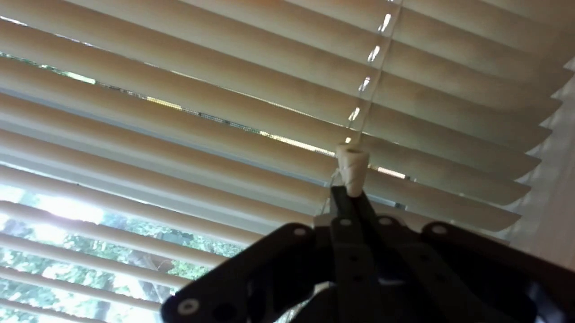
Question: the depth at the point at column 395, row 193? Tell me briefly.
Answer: About 21.4 centimetres from the camera.

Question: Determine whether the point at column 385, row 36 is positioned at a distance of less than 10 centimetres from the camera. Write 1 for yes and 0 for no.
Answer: 0

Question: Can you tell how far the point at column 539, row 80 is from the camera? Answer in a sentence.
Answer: I'd say 20.7 centimetres.

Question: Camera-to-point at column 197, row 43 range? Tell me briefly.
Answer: Somewhere near 19.1 centimetres.

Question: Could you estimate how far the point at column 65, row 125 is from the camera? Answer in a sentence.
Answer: I'd say 19.8 centimetres.

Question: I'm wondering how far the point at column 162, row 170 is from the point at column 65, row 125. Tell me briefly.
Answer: 6.1 centimetres or so.

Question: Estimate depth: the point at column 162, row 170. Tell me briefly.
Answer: 21.0 centimetres.

